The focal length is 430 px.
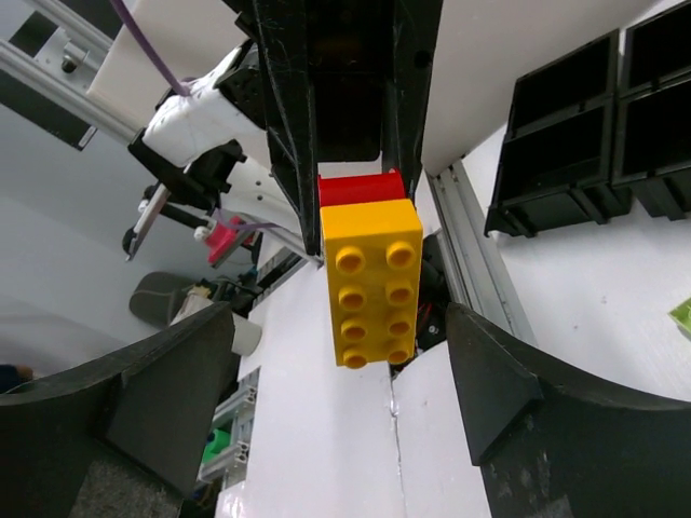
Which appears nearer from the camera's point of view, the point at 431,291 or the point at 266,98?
the point at 266,98

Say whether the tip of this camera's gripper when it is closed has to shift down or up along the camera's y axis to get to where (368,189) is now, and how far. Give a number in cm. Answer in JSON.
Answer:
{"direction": "up", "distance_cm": 4.3}

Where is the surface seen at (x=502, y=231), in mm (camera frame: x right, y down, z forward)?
(197, -33, 566)

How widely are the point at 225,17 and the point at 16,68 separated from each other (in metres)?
0.335

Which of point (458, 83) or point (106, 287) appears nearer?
point (458, 83)

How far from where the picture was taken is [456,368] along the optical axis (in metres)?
0.133

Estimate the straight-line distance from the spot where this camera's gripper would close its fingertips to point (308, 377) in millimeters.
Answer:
660

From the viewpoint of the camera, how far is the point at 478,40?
686 millimetres

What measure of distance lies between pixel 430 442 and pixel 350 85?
0.435 meters

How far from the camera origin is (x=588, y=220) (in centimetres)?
49.8

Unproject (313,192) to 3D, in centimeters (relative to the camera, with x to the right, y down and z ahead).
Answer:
(-1.7, -2.6, 17.5)

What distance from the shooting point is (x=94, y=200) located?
254.5 centimetres

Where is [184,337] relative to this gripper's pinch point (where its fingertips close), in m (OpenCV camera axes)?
(-0.037, 0.001, -0.042)

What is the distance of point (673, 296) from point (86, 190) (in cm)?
287.0

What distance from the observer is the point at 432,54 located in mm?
182

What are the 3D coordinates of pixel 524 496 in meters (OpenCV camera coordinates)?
(0.032, 0.046, 0.080)

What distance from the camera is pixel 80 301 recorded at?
2.492 meters

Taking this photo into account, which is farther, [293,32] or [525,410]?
[293,32]

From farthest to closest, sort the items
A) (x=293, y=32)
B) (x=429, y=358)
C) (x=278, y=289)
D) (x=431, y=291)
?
(x=278, y=289) > (x=431, y=291) > (x=429, y=358) > (x=293, y=32)

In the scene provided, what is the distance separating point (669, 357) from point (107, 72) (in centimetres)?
85.8

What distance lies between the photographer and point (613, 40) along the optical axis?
512 mm

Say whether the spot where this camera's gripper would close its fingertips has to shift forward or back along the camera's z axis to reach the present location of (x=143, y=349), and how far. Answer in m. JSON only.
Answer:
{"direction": "back", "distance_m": 0.052}

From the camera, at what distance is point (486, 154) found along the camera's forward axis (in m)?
0.723

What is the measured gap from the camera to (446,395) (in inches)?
20.45

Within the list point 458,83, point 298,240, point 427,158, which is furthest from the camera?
point 298,240

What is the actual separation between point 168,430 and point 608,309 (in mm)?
454

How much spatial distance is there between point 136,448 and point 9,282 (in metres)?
2.874
